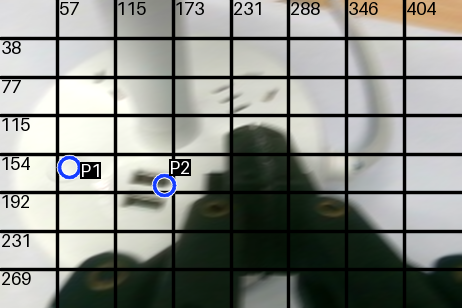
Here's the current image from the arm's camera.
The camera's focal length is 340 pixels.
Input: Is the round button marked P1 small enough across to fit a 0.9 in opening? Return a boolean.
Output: true
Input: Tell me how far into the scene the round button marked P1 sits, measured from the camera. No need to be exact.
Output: 5 in
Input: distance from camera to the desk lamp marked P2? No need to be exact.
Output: 5 in
